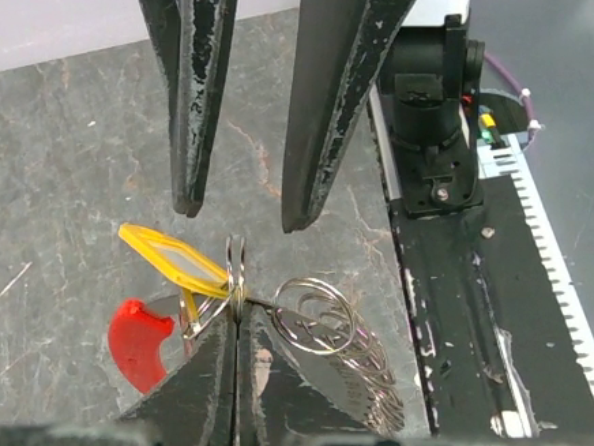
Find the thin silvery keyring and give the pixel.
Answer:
(235, 265)

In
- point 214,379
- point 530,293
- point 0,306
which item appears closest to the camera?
point 214,379

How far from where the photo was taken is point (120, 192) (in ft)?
2.072

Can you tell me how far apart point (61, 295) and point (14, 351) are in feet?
0.224

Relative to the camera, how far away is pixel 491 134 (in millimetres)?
602

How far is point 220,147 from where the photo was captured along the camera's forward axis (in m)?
0.648

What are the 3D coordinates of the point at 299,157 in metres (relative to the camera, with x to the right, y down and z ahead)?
(0.000, -0.014, 0.125)

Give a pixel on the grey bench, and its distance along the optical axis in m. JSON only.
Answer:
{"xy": [0, 188], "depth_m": 0.666}

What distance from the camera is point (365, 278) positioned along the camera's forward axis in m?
0.524

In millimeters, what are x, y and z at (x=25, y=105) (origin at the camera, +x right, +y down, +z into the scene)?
(-359, -154, 752)

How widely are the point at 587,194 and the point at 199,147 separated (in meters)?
0.507

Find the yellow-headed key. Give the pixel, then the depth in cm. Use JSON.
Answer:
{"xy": [168, 258], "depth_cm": 14.9}

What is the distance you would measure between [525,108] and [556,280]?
0.637ft

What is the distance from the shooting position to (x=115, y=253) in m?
0.584

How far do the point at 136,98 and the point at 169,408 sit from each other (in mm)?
686

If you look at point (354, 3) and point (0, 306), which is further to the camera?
point (0, 306)

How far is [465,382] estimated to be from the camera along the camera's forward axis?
18.02 inches

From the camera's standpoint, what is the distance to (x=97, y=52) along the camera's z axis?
0.796 m

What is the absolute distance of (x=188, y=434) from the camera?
2.90 inches

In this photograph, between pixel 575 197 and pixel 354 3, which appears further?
pixel 575 197
